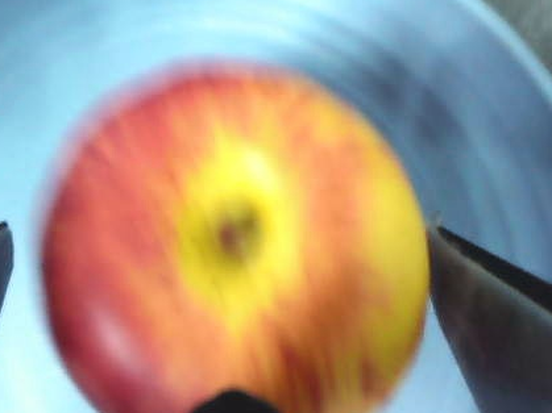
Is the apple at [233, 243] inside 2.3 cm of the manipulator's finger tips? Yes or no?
no
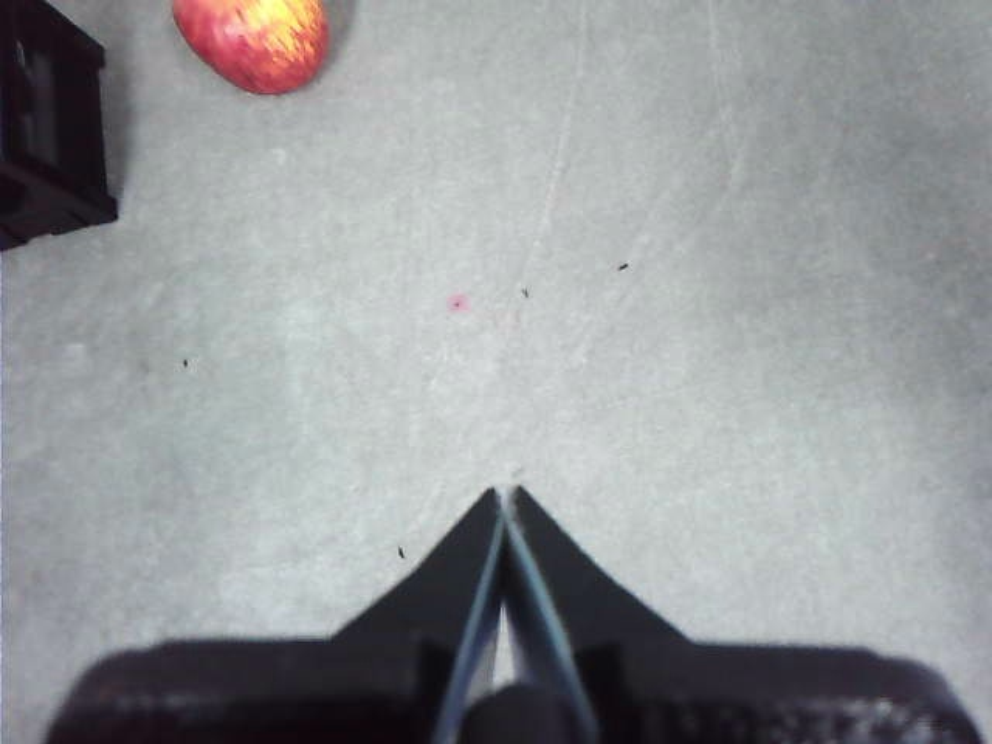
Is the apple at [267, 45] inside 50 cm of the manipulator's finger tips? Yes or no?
yes
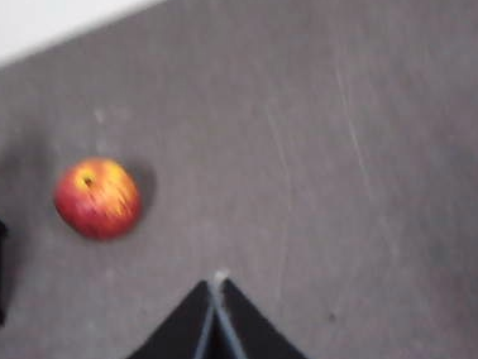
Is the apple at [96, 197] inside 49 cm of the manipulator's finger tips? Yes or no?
yes
